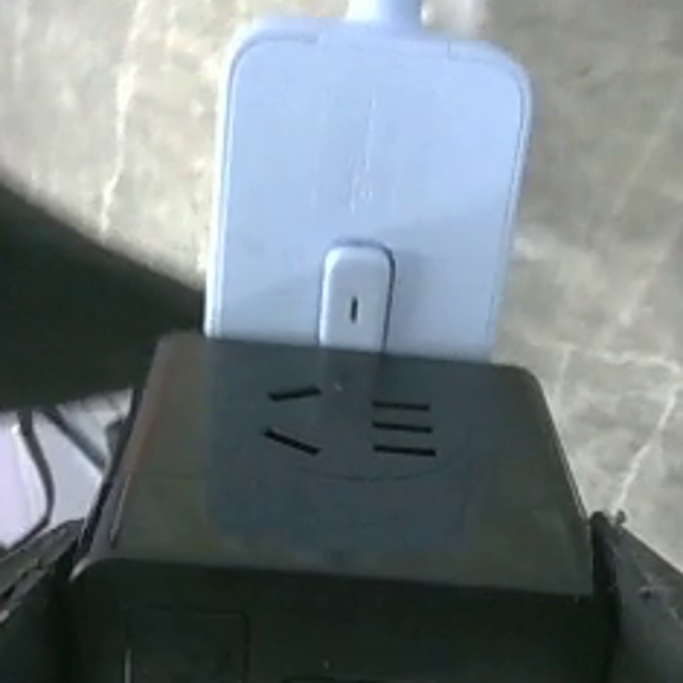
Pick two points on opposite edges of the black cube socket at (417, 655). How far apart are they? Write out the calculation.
Actual span ≈ 5.7 cm
Edge pixels: (76, 630), (607, 669)
Span in the image = √((607 - 76)² + (669 - 630)²) = 532 px
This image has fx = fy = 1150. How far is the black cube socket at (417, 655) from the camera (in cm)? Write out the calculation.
Distance from the camera = focal length × actual span / span in the image = 1150 × 5.7 / 532 = 12.3 cm
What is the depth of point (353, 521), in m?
0.13
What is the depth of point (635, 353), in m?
0.26
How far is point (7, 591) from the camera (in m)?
0.12
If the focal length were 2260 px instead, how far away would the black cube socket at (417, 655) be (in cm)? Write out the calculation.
Distance from the camera = focal length × actual span / span in the image = 2260 × 5.7 / 532 = 24.2 cm
